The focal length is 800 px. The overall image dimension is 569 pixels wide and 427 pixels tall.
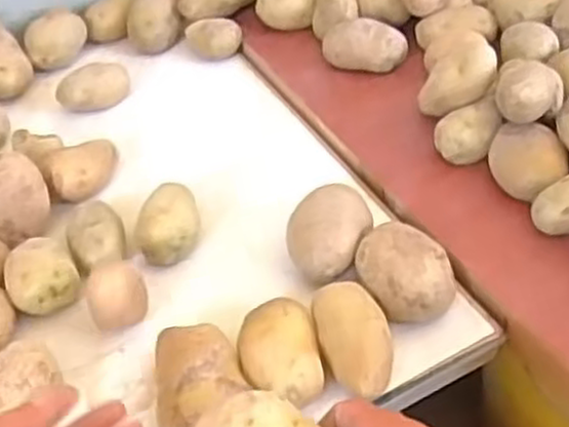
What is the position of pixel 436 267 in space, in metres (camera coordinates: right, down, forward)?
(0.105, 0.037, 0.548)

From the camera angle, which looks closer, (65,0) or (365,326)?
(365,326)

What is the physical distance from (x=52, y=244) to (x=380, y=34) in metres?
0.35

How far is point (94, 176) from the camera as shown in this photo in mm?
697

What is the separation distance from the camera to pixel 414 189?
2.144 feet

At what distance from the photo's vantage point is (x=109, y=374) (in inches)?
22.53

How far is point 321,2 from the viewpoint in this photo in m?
0.80

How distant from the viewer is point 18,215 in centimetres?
64.7

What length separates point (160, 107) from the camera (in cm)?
79.0

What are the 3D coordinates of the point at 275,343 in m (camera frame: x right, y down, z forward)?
(-0.006, 0.085, 0.518)

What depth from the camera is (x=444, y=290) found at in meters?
0.54

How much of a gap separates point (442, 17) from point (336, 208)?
0.893 feet

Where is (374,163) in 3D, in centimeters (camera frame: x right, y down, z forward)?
(7.8, -4.3, 68.2)

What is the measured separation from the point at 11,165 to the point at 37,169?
2.1cm

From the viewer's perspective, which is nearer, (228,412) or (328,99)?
(228,412)

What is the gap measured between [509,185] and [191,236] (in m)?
0.25

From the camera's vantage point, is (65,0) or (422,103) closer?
(422,103)

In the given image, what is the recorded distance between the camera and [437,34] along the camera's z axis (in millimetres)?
744

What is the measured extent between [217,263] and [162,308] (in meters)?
0.06

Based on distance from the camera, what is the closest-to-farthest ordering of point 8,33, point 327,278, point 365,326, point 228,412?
point 228,412 < point 365,326 < point 327,278 < point 8,33

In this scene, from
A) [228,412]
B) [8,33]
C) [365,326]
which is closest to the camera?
[228,412]

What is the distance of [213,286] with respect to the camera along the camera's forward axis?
0.62m

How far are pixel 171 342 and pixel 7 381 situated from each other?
10.8cm
